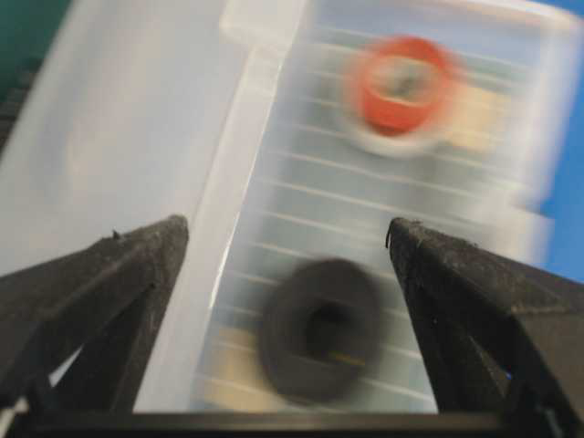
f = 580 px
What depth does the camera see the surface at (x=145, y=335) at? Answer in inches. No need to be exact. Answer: 5 in
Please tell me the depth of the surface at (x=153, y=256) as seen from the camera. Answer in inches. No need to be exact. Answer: 6 in
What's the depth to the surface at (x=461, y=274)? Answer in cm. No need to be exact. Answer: 11 cm
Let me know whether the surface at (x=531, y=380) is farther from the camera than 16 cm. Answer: no
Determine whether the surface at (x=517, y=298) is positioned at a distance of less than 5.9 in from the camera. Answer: yes
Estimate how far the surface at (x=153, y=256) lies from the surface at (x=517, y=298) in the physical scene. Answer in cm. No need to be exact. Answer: 8 cm
